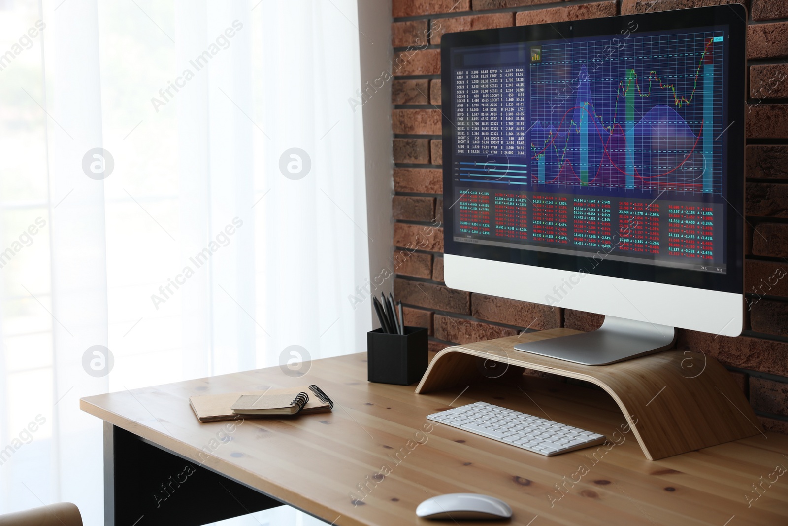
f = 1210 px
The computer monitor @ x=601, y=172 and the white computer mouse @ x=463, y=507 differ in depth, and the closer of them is the white computer mouse.
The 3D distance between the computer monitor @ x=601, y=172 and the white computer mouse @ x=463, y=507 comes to 0.6 m.
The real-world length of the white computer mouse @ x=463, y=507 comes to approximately 0.1 m.
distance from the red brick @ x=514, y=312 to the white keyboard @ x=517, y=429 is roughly 0.5 m
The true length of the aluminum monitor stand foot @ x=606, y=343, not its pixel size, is 0.2 m.
